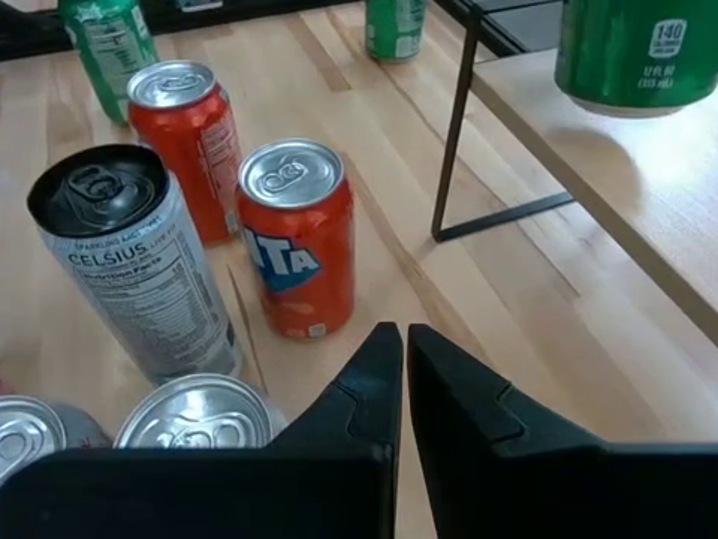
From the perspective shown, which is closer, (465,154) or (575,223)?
(575,223)

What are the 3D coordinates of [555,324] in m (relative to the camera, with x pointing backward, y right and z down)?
(-0.339, 0.138, 0.038)

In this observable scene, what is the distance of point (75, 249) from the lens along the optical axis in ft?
0.603

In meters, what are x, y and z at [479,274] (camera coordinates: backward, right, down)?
(-0.366, 0.091, 0.004)

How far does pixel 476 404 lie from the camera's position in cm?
6.8

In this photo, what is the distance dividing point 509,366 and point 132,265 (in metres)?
0.235

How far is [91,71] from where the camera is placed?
0.438 metres

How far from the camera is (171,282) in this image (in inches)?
8.43

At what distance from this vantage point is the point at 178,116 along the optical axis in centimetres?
29.9

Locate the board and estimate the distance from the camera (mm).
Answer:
(669, 210), 203 mm

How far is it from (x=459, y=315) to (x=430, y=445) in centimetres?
26.7

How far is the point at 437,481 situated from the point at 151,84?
12.16 inches

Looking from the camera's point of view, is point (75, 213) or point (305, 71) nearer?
point (75, 213)

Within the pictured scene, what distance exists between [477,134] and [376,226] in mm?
161

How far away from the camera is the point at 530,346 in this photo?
328 millimetres

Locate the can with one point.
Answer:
[646, 54]

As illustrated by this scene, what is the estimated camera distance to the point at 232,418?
0.567 ft

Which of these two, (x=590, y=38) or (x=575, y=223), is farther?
(x=575, y=223)

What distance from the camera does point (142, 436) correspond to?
169 millimetres
